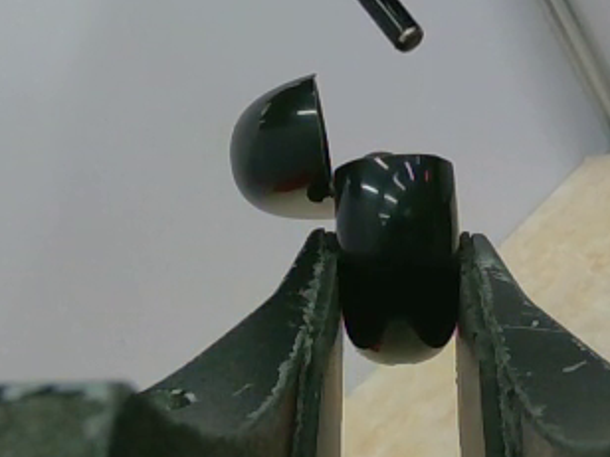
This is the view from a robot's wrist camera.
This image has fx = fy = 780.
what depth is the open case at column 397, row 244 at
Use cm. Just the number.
12.0
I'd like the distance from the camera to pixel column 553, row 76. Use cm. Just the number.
94.8
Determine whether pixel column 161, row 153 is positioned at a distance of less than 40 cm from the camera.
no
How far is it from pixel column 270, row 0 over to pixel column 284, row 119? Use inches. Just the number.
26.4
